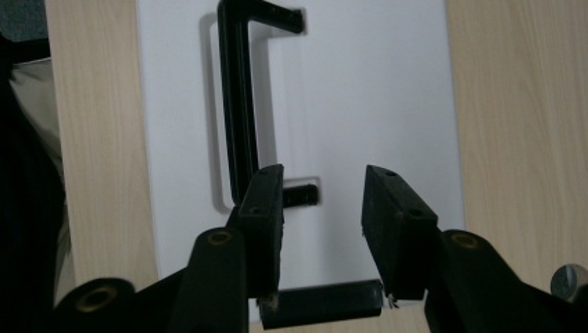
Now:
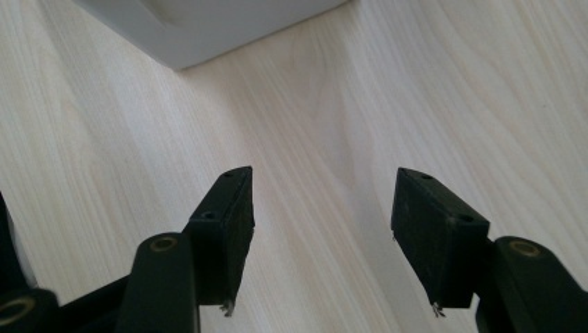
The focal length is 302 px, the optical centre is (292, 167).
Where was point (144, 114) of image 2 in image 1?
hidden
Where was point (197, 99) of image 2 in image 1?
hidden
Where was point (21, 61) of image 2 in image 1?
[120, 201]
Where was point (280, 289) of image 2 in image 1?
out of view
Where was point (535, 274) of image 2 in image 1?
on the gripper
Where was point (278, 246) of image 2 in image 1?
out of view
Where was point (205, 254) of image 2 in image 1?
on the gripper
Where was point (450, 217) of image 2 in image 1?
on the gripper
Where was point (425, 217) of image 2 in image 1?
on the gripper
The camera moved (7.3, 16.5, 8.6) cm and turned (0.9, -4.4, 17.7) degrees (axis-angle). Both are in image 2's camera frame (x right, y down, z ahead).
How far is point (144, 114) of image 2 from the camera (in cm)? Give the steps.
Same point in image 1: hidden, so can't triangulate
Depth by eye ≈ 22.0 cm
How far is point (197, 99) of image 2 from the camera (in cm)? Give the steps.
Same point in image 1: hidden, so can't triangulate
Depth by eye ≈ 22.0 cm
